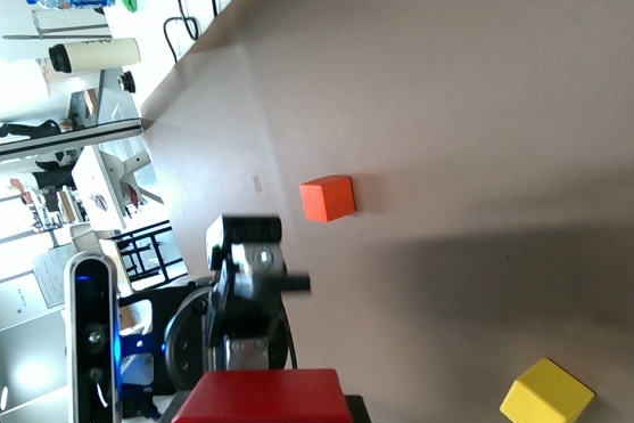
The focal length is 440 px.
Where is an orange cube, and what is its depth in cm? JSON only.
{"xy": [328, 197], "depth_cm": 54.6}
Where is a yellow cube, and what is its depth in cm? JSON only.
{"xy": [548, 400], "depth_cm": 37.0}
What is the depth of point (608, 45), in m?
0.290
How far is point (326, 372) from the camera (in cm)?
16.3
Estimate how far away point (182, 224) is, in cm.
125.9
